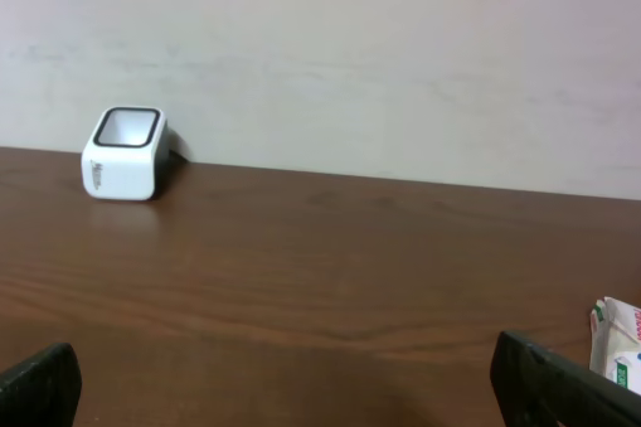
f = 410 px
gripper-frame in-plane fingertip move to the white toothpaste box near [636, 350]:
Right 27.1 cm, down 14.3 cm.
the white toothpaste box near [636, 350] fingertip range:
35.1 cm.
